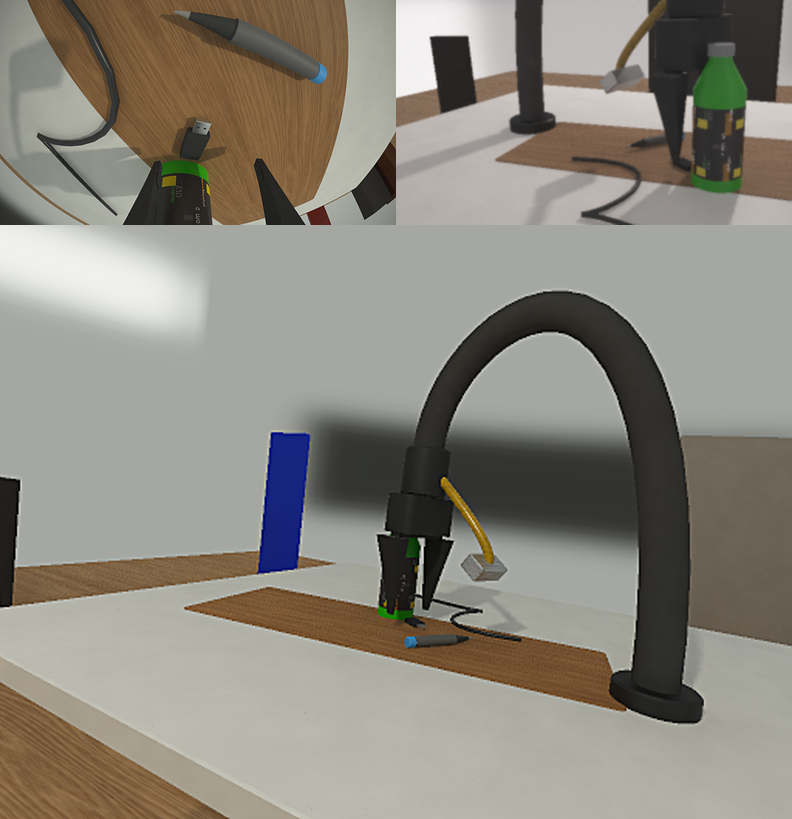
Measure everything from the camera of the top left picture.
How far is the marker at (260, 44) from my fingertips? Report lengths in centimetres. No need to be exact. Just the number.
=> 10
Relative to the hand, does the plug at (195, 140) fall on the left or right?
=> left
